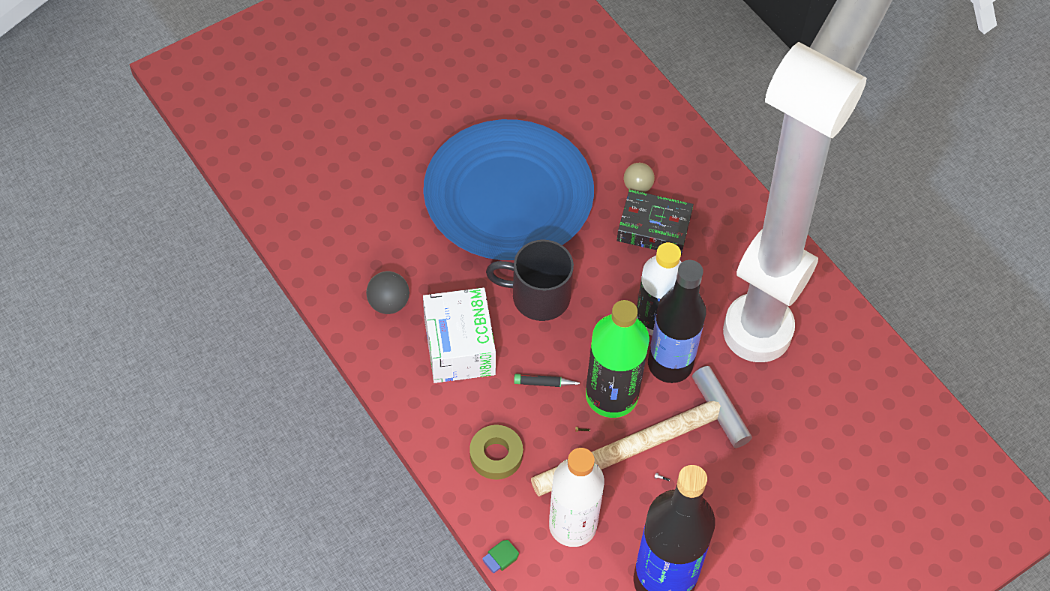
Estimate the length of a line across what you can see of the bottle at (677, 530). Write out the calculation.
Physical size ≈ 7.4 cm
Opposite edges: (645, 523), (710, 538)
Apparent size = √((710 − 645)² + (538 − 523)²) = 67 px
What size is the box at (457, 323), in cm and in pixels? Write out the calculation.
Physical size ≈ 11.3 cm
Opposite edges: (453, 291), (466, 378)
Apparent size = √((466 − 453)² + (378 − 291)²) = 88 px
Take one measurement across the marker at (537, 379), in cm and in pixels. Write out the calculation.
Physical size ≈ 8.3 cm
Opposite edges: (514, 378), (579, 383)
Apparent size = √((579 − 514)² + (383 − 378)²) = 65 px
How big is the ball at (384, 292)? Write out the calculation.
Physical size ≈ 5.6 cm
Opposite edges: (366, 292), (409, 292)
Apparent size = 409 − 366 = 43 px
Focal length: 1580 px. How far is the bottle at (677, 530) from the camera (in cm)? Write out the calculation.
Distance from the camera = focal length × physical size / apparent size = 1580 × 7.4 / 67 = 174.5 cm
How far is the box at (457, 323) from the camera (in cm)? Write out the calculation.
Distance from the camera = focal length × physical size / apparent size = 1580 × 11.3 / 88 = 202.9 cm
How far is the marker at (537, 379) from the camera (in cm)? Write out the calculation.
Distance from the camera = focal length × physical size / apparent size = 1580 × 8.3 / 65 = 201.8 cm
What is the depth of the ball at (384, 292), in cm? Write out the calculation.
Distance from the camera = focal length × physical size / apparent size = 1580 × 5.6 / 43 = 205.8 cm
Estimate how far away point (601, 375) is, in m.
1.943
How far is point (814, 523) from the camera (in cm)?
196.0
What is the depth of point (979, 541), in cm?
195.3
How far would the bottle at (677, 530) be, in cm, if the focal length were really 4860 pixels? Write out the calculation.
Distance from the camera = focal length × physical size / apparent size = 4860 × 7.4 / 67 = 536.8 cm
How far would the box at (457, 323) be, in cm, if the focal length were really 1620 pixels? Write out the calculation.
Distance from the camera = focal length × physical size / apparent size = 1620 × 11.3 / 88 = 208.0 cm
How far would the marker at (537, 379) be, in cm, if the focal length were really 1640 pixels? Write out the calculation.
Distance from the camera = focal length × physical size / apparent size = 1640 × 8.3 / 65 = 209.4 cm
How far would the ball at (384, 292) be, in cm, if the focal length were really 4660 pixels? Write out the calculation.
Distance from the camera = focal length × physical size / apparent size = 4660 × 5.6 / 43 = 606.9 cm
